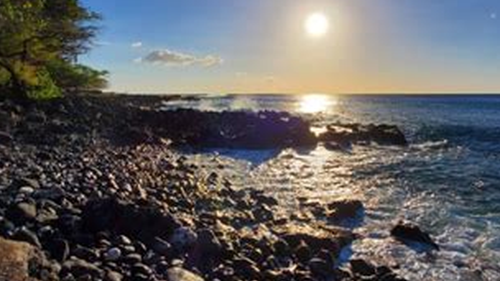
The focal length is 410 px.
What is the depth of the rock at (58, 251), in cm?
491.0
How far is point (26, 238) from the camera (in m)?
4.77
